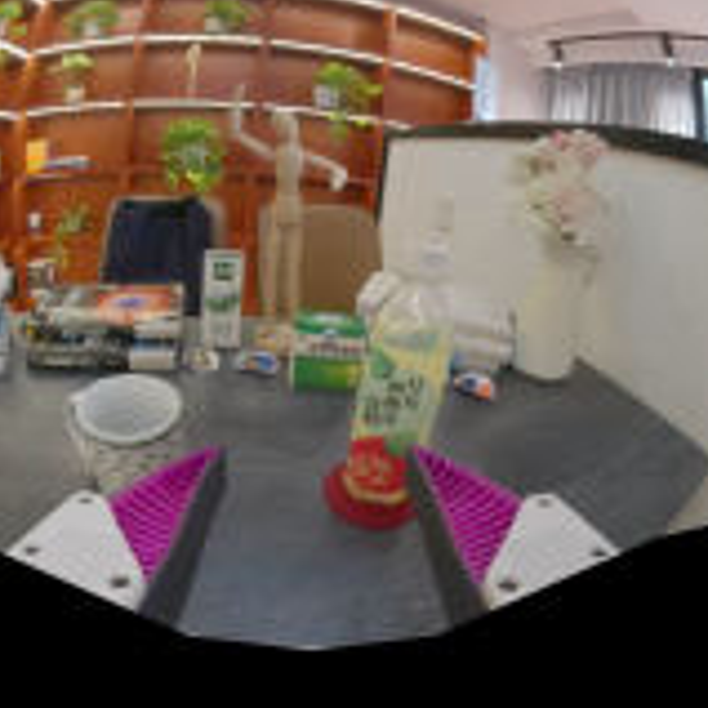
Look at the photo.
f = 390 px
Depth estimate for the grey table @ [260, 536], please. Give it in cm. 26.8
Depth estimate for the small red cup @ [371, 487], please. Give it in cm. 29.6
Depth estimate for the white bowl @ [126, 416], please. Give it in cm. 26.3
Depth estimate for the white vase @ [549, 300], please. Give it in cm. 51.6
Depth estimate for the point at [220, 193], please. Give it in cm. 218.7
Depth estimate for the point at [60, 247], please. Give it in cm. 198.1
